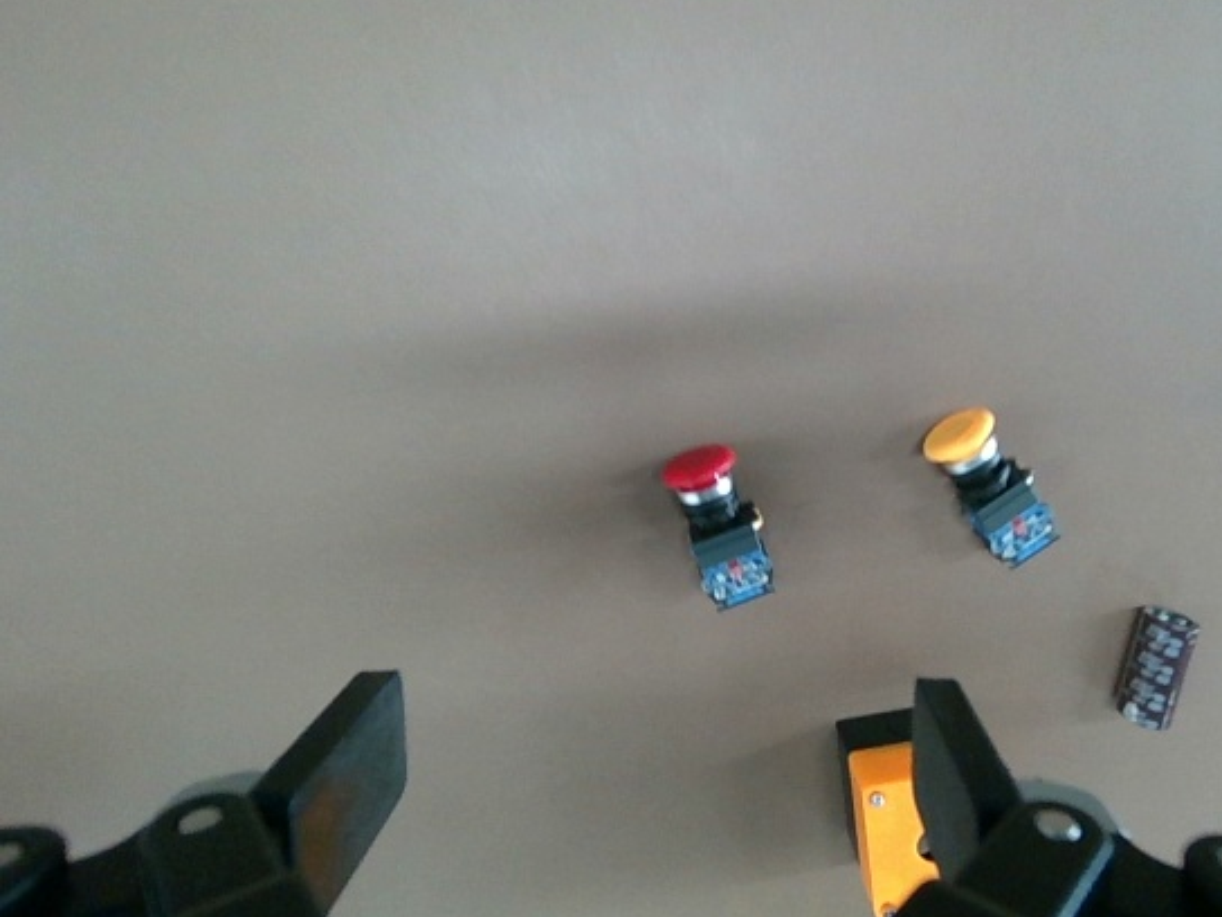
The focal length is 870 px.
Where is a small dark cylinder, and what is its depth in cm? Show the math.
Location: (1157, 666)
Endpoints: (1138, 724), (1169, 609)
Size in the image = √((1169 - 1138)² + (724 - 609)²) = 119 px
Actual size ≈ 6.6 cm
Depth = focal length × actual size / size in the image = 870 × 6.6 / 119 = 48.3 cm
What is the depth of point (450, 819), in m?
0.479
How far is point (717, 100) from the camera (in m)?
0.425
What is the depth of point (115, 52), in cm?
39.8
